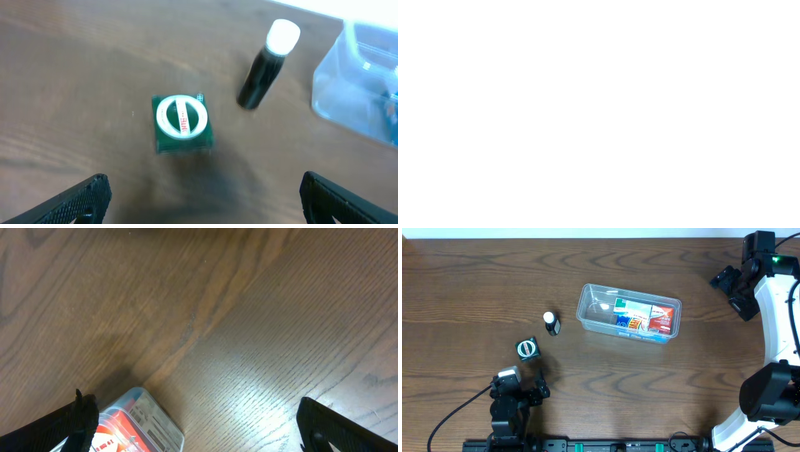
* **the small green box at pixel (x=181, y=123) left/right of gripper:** left
